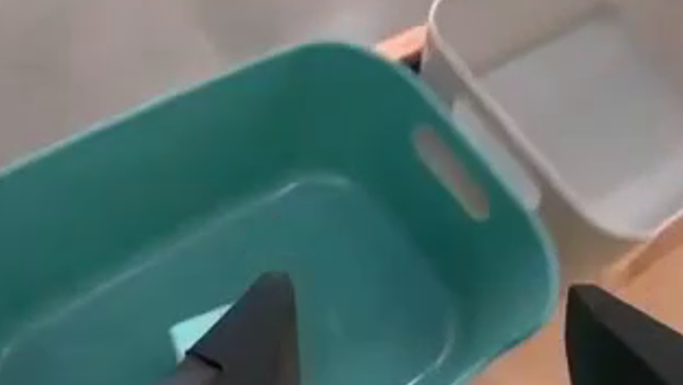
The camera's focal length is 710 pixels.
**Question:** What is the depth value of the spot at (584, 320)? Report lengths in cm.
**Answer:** Around 9.0 centimeters.

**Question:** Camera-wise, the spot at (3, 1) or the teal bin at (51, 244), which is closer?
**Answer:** The teal bin at (51, 244).

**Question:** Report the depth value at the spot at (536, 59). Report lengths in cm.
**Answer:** Around 39.2 centimeters.

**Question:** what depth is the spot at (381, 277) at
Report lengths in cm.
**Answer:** Around 32.3 centimeters.

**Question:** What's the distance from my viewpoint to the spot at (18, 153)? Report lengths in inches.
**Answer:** Around 51.4 inches.

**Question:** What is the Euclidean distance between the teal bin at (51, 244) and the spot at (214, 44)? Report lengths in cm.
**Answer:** Around 125.9 centimeters.

